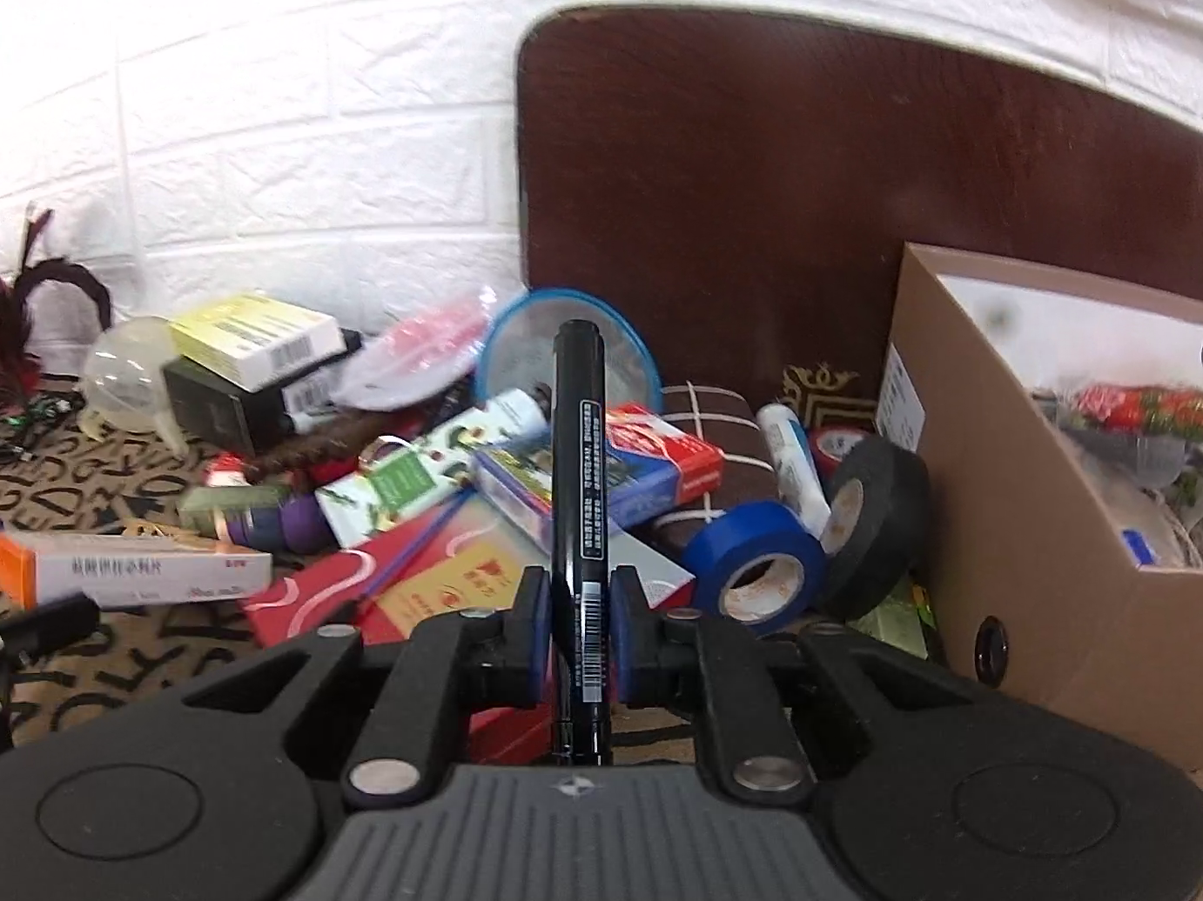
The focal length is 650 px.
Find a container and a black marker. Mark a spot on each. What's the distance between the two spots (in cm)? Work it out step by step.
Container: at (1047, 536), depth ~ 15.5 cm
Black marker: at (576, 467), depth ~ 15.1 cm
Offset across the image ~ 14.1 cm
Depth offset = 15.5 - 15.1 = 0.4 cm
Distance = sqrt(offset across the image**2 + depth offset**2) = sqrt(14.1**2 + 0.4**2) = 14.1 cm
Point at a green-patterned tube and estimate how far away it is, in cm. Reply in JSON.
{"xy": [413, 483], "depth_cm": 26.3}
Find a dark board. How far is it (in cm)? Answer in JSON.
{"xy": [743, 187], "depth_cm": 33.0}
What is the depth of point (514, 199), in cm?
36.9
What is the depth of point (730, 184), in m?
0.33
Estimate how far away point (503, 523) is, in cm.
25.1
